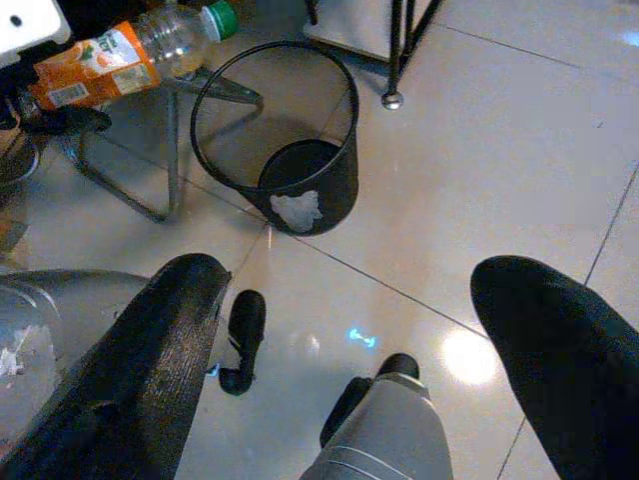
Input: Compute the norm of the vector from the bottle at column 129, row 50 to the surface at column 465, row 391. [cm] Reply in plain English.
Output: Roughly 64.3 cm.
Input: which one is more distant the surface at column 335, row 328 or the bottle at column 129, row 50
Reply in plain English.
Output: I'd go with the surface at column 335, row 328.
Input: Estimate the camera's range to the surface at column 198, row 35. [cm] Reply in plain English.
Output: Its depth is about 35.0 cm.
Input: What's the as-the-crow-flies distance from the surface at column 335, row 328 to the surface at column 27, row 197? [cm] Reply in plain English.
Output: Roughly 80.6 cm.
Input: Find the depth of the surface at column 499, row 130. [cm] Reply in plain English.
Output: About 73.9 cm from the camera.
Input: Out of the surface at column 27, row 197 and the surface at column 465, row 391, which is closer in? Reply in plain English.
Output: It looks like the surface at column 465, row 391 is nearer.
